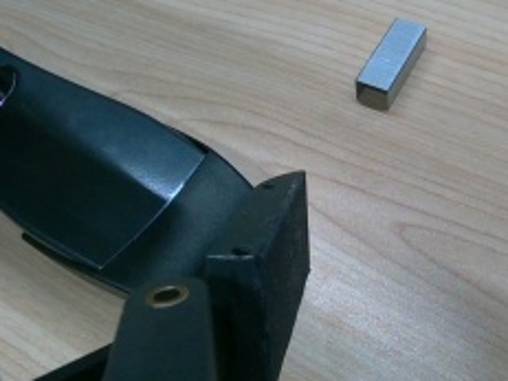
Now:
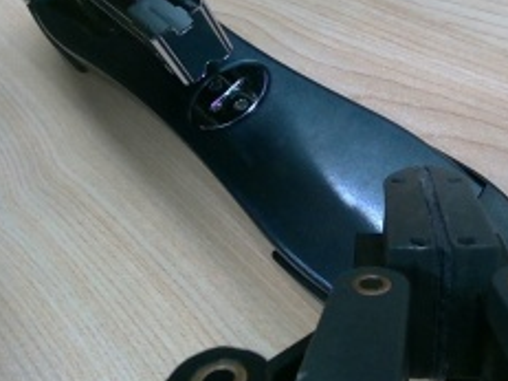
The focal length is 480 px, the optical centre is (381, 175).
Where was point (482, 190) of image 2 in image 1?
[206, 157]
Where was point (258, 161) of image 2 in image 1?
[6, 153]
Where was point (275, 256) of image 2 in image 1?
[26, 238]
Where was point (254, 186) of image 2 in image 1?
[1, 175]
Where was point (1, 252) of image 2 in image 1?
out of view
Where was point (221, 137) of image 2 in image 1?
out of view
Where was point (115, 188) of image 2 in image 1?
out of view
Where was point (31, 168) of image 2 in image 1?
out of view
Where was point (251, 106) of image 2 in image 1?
out of view
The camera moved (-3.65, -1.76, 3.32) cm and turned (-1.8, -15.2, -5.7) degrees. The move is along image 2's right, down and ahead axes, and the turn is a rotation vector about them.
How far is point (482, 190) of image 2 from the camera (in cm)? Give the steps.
Match in image 1: (206, 157)
Lens distortion: small
With the camera's turn undone = (206, 157) rotated by (1.8, 15.2, 5.7) degrees = (343, 133)
Disparity in x = 343 - 482 = -139 px
Pixels from centre = 343 - 381 = -38 px
Depth = (focal length * move right - pixels from centre * move ahead) / disparity = (480 * (-3.65) - (-38) * 3.32) / (-139) = (-1752 - (-126.16)) / (-139) = -1625.84 / (-139) = 11.7 cm
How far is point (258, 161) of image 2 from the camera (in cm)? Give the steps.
Match in image 1: (6, 153)
Lens distortion: small
With the camera's turn undone = (6, 153) rotated by (1.8, 15.2, 5.7) degrees = (182, 116)
Disparity in x = 182 - 258 = -76 px
Pixels from centre = 182 - 381 = -199 px
Depth = (focal length * move right - pixels from centre * move ahead) / disparity = (480 * (-3.65) - (-199) * 3.32) / (-76) = (-1752 - (-660.68)) / (-76) = -1091.32 / (-76) = 14.4 cm
